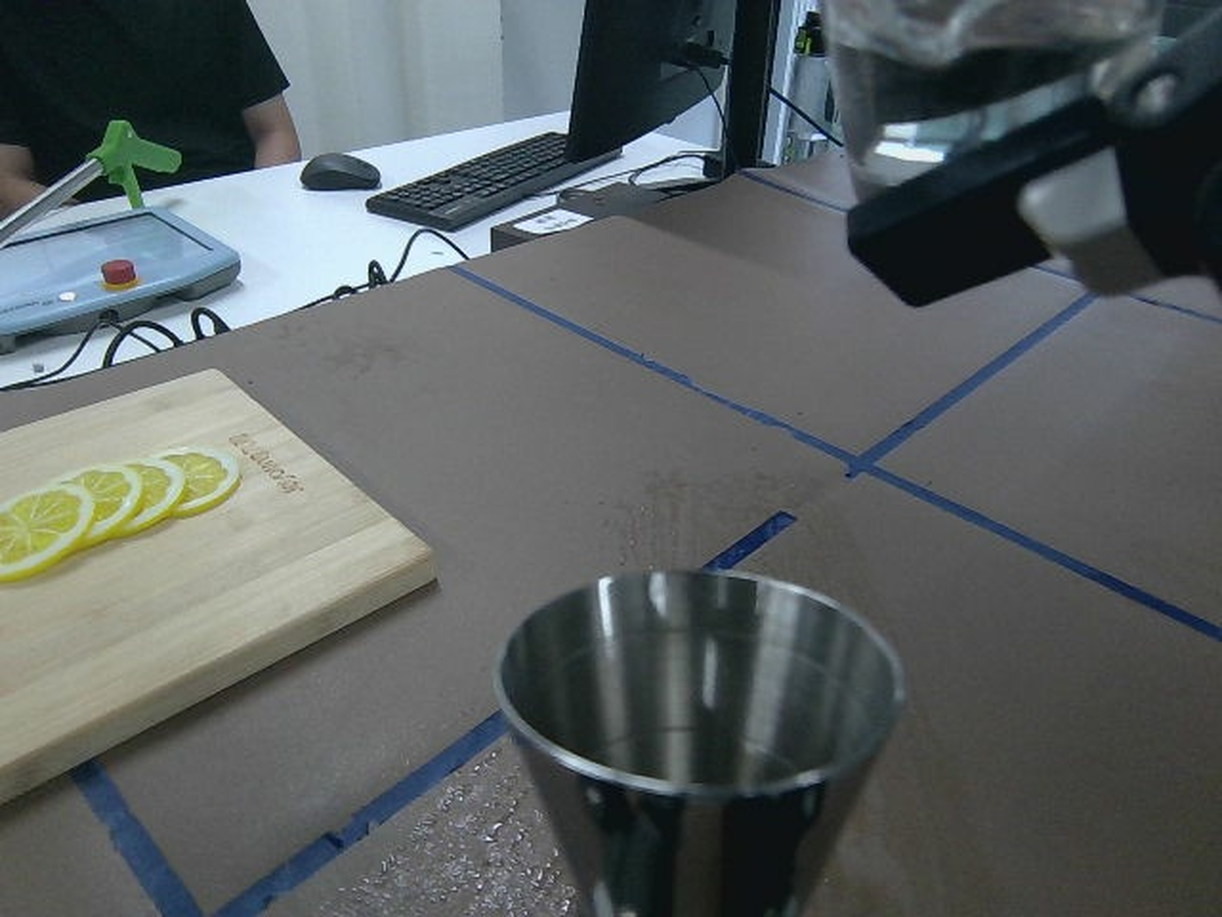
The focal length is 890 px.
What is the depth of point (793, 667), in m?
0.133
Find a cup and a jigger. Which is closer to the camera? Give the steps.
Cup: at (991, 75), depth ≈ 10.9 cm
Jigger: at (697, 711), depth ≈ 14.1 cm
Compare the depths: 10.9 < 14.1
Closer to the camera: cup
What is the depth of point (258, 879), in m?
0.295
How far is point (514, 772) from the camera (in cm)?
33.3
